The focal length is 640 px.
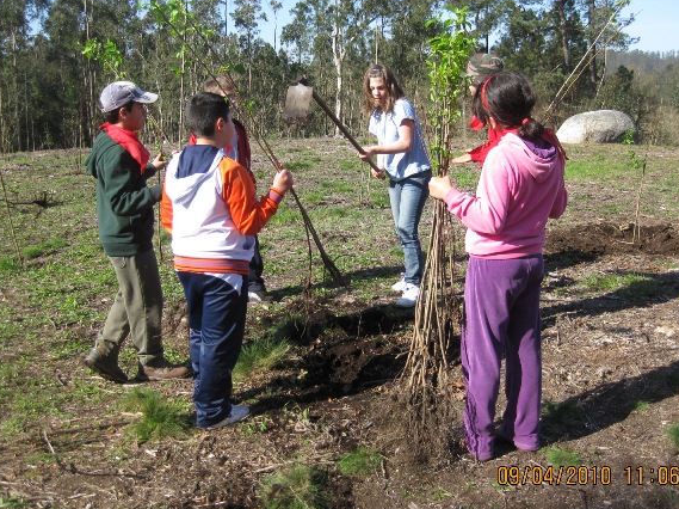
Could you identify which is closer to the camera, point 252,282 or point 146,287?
point 146,287

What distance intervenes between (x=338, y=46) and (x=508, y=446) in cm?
3129

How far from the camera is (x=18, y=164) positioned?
43.0 feet

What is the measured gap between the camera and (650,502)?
107 inches

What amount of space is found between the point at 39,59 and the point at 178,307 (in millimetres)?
35510

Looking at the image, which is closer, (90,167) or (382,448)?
(382,448)

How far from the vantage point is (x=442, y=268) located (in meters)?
3.58

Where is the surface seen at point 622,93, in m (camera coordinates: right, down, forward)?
(12.36, -7.01, 27.94)

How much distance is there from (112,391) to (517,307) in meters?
2.48

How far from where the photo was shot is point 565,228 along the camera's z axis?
24.7 feet

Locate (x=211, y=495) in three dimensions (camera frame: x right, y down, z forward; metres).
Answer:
(-0.57, 1.07, 2.88)

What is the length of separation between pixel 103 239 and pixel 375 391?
1833mm

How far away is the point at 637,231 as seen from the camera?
6.97 metres

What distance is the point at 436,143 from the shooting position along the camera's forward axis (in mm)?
3379

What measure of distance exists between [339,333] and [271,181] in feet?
22.6

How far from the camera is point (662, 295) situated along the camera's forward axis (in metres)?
5.31

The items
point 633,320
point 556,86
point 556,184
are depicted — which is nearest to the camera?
point 556,184

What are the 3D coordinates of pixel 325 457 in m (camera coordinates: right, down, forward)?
(-0.07, 0.99, 3.17)

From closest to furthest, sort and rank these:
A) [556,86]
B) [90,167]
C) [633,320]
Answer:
1. [90,167]
2. [633,320]
3. [556,86]

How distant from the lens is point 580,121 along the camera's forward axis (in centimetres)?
1853

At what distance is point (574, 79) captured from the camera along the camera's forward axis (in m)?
3.36

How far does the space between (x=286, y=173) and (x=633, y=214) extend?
253 inches

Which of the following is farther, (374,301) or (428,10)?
(428,10)
